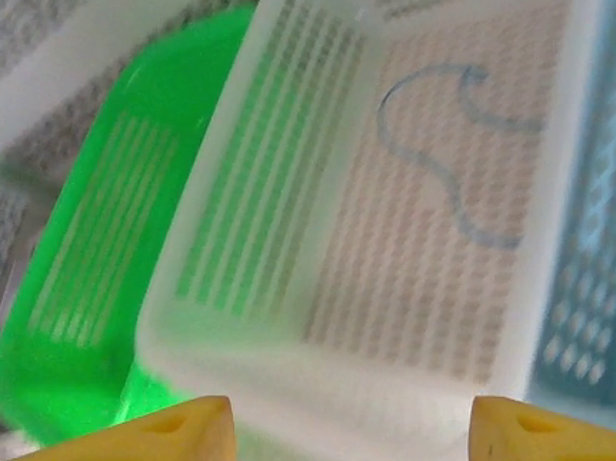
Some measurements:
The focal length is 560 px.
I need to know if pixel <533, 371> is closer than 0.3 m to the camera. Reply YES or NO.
YES
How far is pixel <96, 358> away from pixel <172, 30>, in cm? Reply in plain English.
In the real scene, pixel <96, 358> and pixel <172, 30> are separated by 33.9 cm, point to point.
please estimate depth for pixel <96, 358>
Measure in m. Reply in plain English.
In this image, the depth of pixel <96, 358> is roughly 0.581 m.
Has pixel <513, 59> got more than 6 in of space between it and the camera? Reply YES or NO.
YES
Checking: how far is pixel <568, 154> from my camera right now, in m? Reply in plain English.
From where the picture was taken, pixel <568, 154> is about 0.205 m away.
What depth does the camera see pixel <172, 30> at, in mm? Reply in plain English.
From where the picture was taken, pixel <172, 30> is about 573 mm away.
